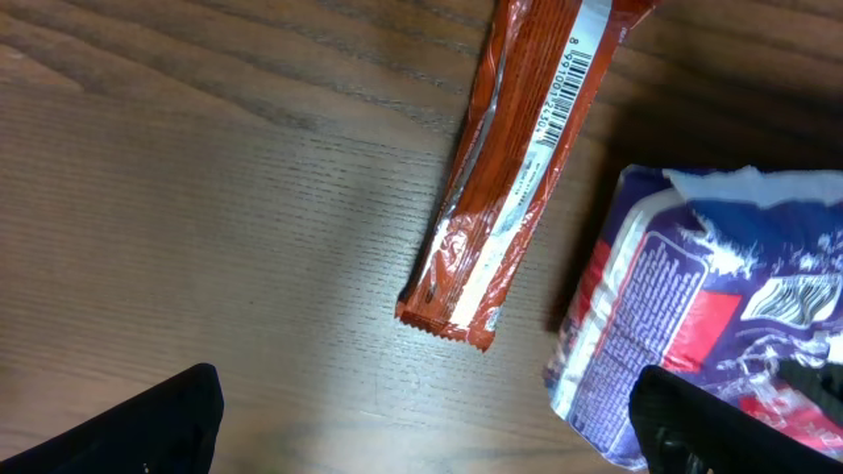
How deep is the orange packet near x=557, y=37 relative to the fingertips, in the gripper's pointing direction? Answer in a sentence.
The along-axis distance from the fingertips to the orange packet near x=557, y=37 works out to 3.0 in.

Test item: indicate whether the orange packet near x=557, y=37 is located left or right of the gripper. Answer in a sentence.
Compared with the jaws, the orange packet near x=557, y=37 is off to the right.

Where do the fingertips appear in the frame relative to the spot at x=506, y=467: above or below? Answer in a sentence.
In the frame, the fingertips are above the spot at x=506, y=467.

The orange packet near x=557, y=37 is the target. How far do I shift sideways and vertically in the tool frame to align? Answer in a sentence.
Move the gripper 1.7 in to the right and 2.8 in up.

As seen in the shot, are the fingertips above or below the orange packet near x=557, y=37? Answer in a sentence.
The fingertips appear below the orange packet near x=557, y=37 in the shot.

